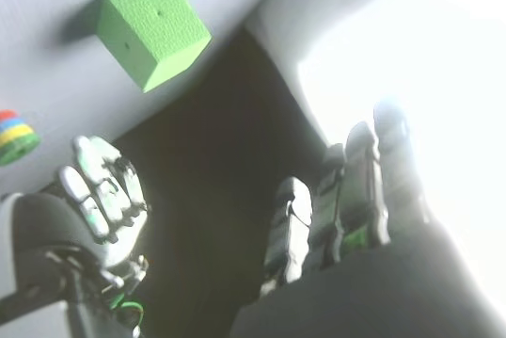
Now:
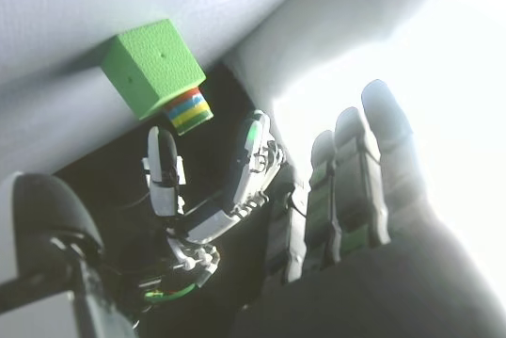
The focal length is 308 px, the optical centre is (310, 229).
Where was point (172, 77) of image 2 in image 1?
[172, 38]
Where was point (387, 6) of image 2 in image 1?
out of view
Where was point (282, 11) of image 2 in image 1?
out of view
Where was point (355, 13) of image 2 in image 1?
out of view
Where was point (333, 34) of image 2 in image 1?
out of view
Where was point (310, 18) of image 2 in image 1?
out of view
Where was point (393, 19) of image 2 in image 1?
out of view
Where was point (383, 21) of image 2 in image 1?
out of view
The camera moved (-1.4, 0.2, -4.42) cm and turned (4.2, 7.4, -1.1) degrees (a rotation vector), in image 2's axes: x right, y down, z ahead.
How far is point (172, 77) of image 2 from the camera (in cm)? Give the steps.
Same point in image 1: (172, 38)
Lens distortion: small
With the camera's turn undone = (172, 38) rotated by (-4.2, -7.4, 1.1) degrees = (132, 53)
Disparity in x = 132 − 172 = -40 px
Pixels from centre = 132 − 310 = -178 px
Depth = (focal length × move right − pixels from centre × move ahead) / disparity = (308 × (-1.4) − (-178) × (-4.42)) / (-40) = (-431.2 − 786.76) / (-40) = -1217.96 / (-40) = 30.4 cm
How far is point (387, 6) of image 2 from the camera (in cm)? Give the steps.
Same point in image 1: out of view, so can't triangulate
Estimated depth ≈ 42.8 cm
